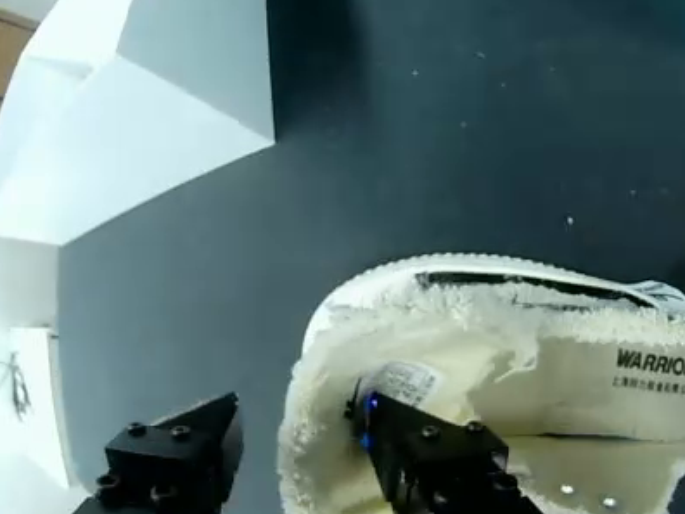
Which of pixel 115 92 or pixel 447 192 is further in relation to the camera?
pixel 447 192

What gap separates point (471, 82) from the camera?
205 mm

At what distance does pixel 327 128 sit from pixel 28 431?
1.275 m

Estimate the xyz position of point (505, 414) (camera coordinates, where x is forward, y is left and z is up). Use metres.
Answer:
(0.159, -0.084, -0.078)

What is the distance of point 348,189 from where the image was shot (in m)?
0.231

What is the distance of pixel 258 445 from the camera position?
0.235 metres

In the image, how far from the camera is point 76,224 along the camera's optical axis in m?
0.332

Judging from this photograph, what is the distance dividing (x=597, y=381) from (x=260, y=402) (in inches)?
8.40

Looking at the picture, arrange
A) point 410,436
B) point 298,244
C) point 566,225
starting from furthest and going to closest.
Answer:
point 298,244, point 566,225, point 410,436

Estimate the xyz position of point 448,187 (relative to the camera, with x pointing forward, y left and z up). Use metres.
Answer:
(0.206, -0.063, 0.040)

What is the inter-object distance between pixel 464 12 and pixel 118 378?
453 mm

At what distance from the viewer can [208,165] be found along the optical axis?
0.885 ft

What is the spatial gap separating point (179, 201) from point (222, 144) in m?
0.085

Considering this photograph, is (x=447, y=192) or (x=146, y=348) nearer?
(x=447, y=192)

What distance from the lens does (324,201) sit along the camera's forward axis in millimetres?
238

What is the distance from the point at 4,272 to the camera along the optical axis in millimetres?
813

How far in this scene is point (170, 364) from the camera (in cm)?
28.2

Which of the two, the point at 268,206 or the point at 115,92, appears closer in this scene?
the point at 115,92

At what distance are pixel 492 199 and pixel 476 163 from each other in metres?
0.024

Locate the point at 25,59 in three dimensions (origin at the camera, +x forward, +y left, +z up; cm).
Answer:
(32.5, 45.6, 30.5)

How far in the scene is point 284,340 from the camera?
237 millimetres

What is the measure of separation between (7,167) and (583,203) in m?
0.395

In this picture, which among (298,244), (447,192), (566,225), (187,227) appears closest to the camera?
(566,225)
